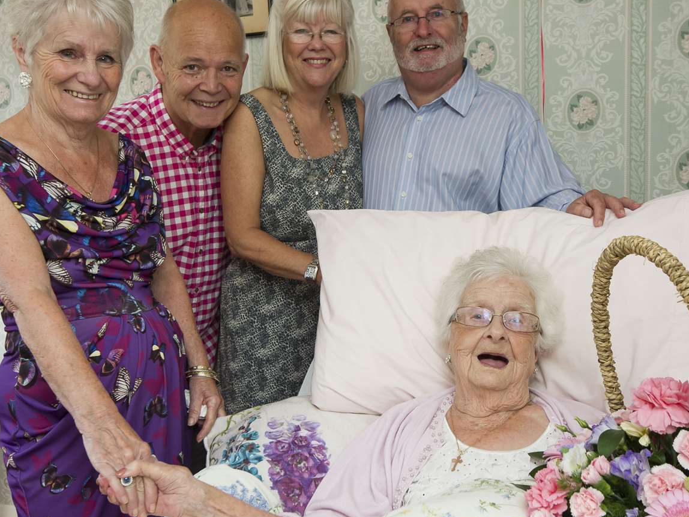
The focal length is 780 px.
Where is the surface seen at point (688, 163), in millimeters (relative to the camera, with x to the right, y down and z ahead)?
(1006, -279, 2241)

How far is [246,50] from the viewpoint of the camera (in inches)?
105

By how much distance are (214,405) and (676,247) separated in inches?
42.0

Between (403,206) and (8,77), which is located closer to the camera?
(403,206)

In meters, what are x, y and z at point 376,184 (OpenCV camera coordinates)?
(0.09, -0.20, 2.14)

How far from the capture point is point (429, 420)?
5.37ft

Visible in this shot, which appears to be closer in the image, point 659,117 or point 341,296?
point 341,296

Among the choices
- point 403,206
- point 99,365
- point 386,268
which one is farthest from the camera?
point 403,206

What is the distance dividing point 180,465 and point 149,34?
66.4 inches

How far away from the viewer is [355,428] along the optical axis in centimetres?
172

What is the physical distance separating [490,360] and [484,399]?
0.08 meters

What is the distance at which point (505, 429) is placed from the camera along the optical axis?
5.12 feet

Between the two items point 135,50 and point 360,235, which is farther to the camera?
point 135,50

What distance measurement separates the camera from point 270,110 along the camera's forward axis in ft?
6.67

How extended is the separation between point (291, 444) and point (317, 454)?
61 mm

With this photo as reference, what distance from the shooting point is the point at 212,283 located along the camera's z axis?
2130mm

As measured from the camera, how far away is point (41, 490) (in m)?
1.50

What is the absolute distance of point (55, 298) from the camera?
4.63 feet

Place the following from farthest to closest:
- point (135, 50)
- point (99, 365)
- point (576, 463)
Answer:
point (135, 50)
point (99, 365)
point (576, 463)

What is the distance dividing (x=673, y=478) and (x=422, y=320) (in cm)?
74

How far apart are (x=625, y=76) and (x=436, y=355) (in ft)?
3.67

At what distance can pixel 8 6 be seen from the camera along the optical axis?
1496mm

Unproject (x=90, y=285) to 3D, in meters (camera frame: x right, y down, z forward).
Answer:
(-0.49, 0.05, 1.53)
